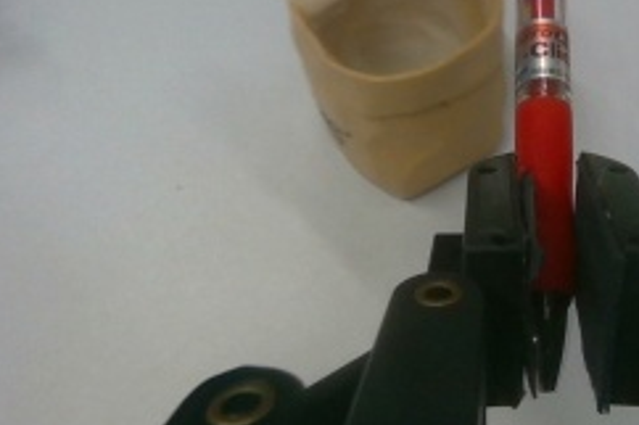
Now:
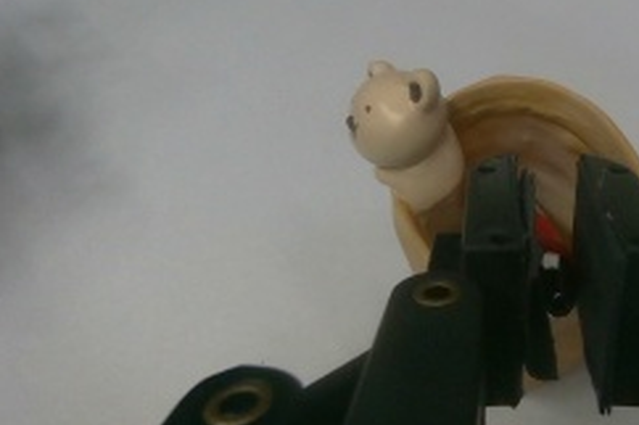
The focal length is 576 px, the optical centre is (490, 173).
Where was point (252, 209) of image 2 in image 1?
[167, 67]
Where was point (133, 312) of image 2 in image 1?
[53, 153]
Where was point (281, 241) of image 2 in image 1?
[195, 92]
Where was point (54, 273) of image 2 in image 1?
out of view
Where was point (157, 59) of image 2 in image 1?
out of view
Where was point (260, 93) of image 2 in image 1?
out of view
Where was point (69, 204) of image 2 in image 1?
out of view
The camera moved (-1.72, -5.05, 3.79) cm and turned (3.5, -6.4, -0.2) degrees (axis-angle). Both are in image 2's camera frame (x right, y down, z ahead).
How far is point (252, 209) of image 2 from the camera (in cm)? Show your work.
In image 1: (167, 67)
Lens distortion: small
Corrected for the turn = (167, 67) rotated by (-3.5, 6.4, 0.2) degrees = (250, 107)
Parallax in y = 107 − 209 = -102 px
Pixels from centre = 107 − 173 = -66 px
Depth = (focal length × move down − pixels from centre × move ahead) / parallax = (576 × (-5.05) − (-66) × 3.79) / (-102) = (-2908.8 − (-250.14)) / (-102) = -2658.66 / (-102) = 26.1 cm
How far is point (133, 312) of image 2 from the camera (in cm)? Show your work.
In image 1: (53, 153)
Lens distortion: small
Corrected for the turn = (53, 153) rotated by (-3.5, 6.4, 0.2) degrees = (147, 187)
Parallax in y = 187 − 312 = -125 px
Pixels from centre = 187 − 173 = 14 px
Depth = (focal length × move down − pixels from centre × move ahead) / parallax = (576 × (-5.05) − 14 × 3.79) / (-125) = (-2908.8 − 53.06) / (-125) = -2961.86 / (-125) = 23.7 cm
